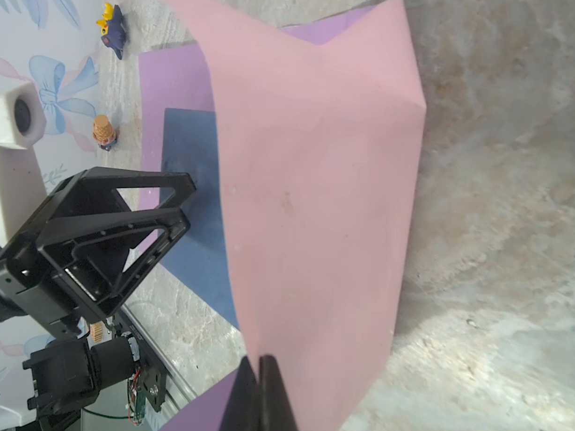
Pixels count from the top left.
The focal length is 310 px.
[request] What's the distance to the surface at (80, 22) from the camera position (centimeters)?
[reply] 59.1
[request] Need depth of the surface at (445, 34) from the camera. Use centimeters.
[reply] 18.2
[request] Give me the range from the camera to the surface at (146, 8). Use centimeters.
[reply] 42.9
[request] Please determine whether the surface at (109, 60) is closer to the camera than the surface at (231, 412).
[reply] nope
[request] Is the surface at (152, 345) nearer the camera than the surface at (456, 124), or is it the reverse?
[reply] surface at (456, 124)
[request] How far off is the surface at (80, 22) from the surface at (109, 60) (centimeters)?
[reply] 14.0
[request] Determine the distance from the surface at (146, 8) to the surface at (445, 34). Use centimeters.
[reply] 42.9
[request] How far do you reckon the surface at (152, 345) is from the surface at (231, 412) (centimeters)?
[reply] 49.1
